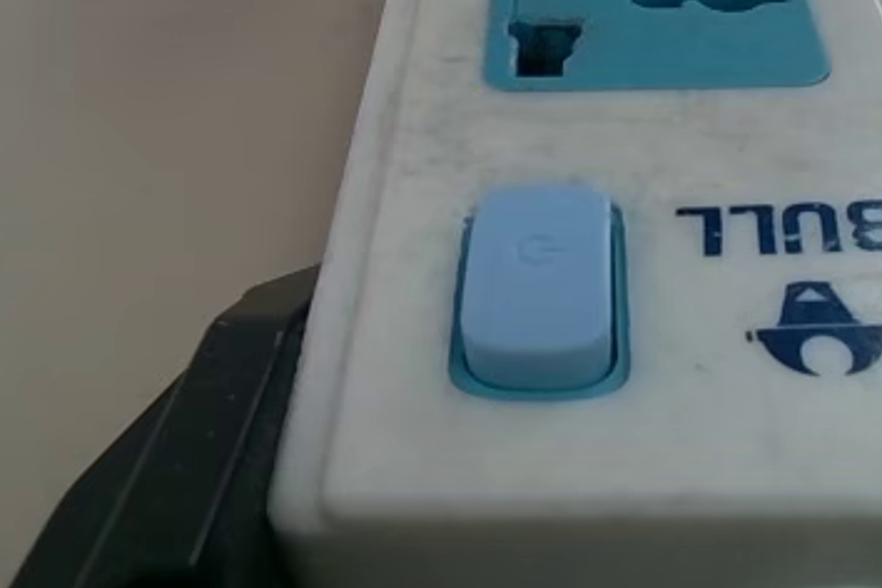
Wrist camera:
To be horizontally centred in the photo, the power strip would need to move left.
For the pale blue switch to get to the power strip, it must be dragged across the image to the right.
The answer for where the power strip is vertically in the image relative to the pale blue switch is down.
